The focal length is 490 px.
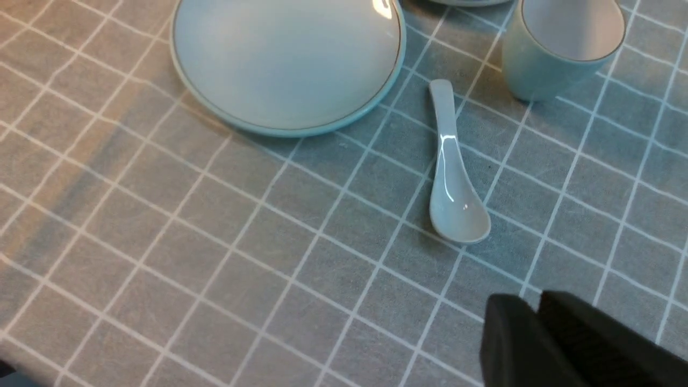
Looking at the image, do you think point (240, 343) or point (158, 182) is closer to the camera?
point (240, 343)

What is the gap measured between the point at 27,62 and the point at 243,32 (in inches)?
6.61

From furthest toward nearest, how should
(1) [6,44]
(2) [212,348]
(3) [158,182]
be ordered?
1. (1) [6,44]
2. (3) [158,182]
3. (2) [212,348]

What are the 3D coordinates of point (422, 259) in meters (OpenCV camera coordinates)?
(0.049, 0.041, 0.346)

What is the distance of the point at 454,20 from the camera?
41.7 cm

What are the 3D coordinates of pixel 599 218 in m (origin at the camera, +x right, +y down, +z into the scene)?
(0.183, 0.012, 0.365)

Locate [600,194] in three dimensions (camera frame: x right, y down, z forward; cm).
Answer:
(18.7, -0.6, 37.2)

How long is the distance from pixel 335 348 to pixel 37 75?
0.31 meters

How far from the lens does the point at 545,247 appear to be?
0.35m

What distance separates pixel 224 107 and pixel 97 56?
118 millimetres

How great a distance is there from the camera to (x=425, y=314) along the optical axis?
0.33 meters

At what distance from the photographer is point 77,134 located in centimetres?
36.1

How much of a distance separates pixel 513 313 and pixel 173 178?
303 millimetres

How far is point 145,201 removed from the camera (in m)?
0.35

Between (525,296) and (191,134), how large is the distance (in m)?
0.27

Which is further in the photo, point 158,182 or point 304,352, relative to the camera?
point 158,182

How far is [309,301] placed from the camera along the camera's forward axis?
332mm

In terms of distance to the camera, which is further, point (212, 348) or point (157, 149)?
point (157, 149)

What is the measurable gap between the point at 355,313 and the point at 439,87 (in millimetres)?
185

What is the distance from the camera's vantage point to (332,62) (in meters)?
0.39

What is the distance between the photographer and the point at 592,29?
0.34 m

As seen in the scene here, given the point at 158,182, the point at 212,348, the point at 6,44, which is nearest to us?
the point at 212,348

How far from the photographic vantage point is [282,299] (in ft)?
1.09
